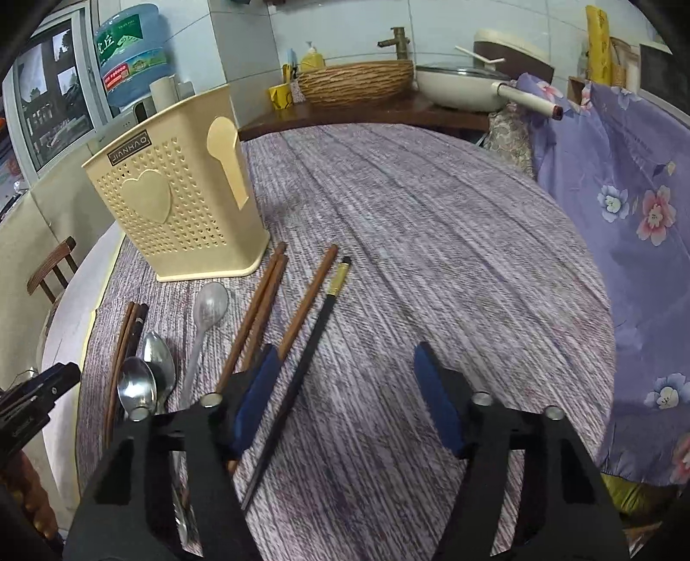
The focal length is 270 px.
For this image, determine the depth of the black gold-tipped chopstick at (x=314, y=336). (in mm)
172 millimeters.
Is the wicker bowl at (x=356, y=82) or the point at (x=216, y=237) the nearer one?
The point at (x=216, y=237).
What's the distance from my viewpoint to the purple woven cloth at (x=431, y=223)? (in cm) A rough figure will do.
24 centimeters.
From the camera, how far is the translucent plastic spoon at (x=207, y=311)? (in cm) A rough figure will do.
19 centimeters.
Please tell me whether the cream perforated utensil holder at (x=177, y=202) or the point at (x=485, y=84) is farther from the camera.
The point at (x=485, y=84).
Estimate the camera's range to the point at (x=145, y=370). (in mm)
143 millimeters.
